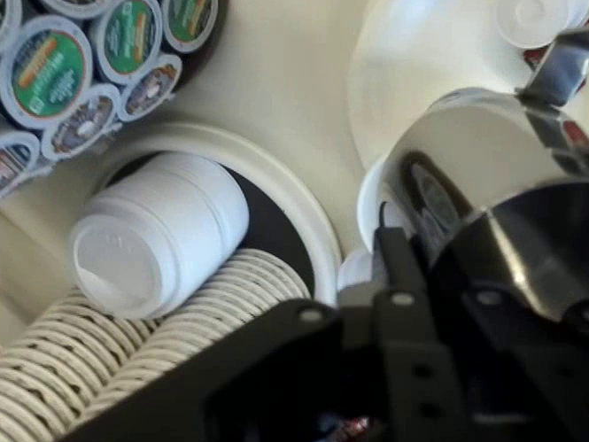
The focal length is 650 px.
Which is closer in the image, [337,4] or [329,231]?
[337,4]

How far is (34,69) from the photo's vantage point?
0.28 m

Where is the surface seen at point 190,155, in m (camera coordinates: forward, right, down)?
(0.469, -0.075, -0.048)

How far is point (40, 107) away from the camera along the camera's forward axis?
289mm

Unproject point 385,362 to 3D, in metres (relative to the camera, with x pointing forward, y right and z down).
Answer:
(0.100, 0.014, 0.022)

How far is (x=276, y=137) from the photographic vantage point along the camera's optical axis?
46.9cm

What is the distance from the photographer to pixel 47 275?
0.63 m

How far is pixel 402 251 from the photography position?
152mm

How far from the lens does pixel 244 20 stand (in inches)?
16.99

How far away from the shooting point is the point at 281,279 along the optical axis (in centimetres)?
48.3

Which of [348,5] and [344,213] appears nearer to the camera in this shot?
[348,5]

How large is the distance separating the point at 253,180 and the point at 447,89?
146 millimetres

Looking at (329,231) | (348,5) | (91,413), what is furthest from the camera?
(329,231)

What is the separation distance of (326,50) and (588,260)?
305 mm

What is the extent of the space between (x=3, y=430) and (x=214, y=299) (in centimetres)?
14.9

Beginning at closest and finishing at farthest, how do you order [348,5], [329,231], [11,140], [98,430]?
[98,430] → [11,140] → [348,5] → [329,231]

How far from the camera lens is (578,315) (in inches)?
4.80

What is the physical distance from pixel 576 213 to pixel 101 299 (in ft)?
1.17

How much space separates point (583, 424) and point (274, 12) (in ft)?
1.23

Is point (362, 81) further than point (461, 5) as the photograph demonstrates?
Yes

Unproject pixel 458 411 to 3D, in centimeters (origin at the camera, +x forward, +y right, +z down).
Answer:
(9.0, 2.2, 2.6)

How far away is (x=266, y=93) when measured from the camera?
453 mm

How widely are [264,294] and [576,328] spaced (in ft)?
1.17
